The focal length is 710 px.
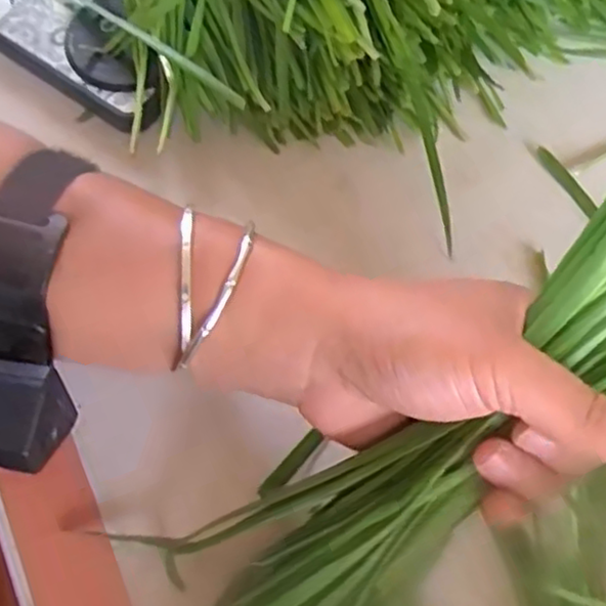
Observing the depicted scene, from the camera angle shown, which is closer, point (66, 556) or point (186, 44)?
point (66, 556)

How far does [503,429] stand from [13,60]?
282mm

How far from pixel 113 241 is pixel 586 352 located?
0.158m

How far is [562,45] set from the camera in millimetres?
360

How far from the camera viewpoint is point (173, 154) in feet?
1.065

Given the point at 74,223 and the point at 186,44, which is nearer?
the point at 74,223

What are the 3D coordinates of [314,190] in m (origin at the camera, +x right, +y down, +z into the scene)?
(0.005, -0.051, 0.322)

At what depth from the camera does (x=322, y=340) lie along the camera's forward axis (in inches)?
9.08

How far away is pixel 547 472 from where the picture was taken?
0.235 metres

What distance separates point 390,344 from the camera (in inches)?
8.53

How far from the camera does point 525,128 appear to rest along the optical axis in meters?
0.343

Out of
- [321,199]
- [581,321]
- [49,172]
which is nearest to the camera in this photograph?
[581,321]

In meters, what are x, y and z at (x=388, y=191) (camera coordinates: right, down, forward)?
(0.039, -0.051, 0.324)

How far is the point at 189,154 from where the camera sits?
0.326 m

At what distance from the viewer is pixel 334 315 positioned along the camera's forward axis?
0.229 m

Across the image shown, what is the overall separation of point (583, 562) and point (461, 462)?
79mm

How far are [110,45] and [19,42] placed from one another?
0.046m

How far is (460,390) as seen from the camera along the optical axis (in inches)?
8.51

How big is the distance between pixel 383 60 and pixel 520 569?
0.719 ft

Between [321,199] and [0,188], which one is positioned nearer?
[0,188]

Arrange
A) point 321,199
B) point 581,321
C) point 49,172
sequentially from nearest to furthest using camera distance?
1. point 581,321
2. point 49,172
3. point 321,199

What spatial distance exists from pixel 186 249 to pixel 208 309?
22 millimetres

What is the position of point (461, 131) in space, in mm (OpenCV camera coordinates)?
(76, -83, 342)
